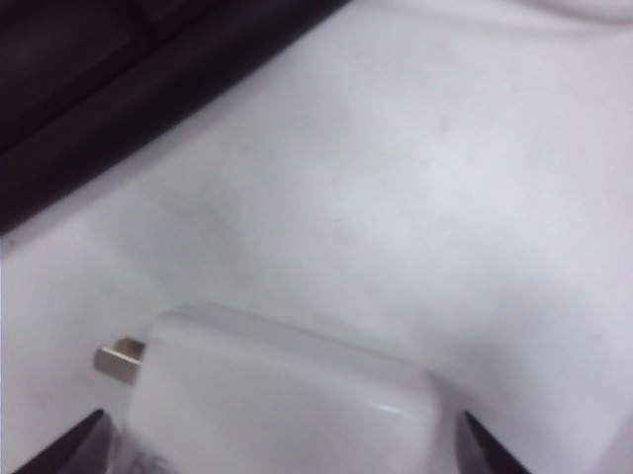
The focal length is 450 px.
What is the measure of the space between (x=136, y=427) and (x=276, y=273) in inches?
2.05

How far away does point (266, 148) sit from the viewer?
0.428 feet

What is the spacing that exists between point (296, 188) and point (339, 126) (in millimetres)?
22

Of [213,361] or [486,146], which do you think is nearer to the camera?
[213,361]

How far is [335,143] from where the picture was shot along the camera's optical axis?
130 millimetres

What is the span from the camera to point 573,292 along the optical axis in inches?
5.02

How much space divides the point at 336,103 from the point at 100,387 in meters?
0.110

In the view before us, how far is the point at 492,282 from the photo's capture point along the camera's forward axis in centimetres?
12.8

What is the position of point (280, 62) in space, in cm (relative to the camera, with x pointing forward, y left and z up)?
(13.0, 1.3, 5.1)

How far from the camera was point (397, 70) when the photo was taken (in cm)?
12.8

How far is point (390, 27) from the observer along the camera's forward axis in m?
0.128

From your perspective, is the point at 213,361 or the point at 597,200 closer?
the point at 213,361

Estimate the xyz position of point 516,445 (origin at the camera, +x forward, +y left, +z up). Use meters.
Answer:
(0.129, -0.055, -0.060)

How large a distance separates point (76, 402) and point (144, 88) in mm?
95

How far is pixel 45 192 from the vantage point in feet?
0.415

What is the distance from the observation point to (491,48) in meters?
0.127

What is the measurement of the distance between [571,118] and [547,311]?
0.179ft

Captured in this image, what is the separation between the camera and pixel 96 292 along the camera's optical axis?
13.4 cm

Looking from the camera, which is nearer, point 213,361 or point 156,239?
point 213,361

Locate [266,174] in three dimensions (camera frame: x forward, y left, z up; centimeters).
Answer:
(13.1, 1.7, 1.9)

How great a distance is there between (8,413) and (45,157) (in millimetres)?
80
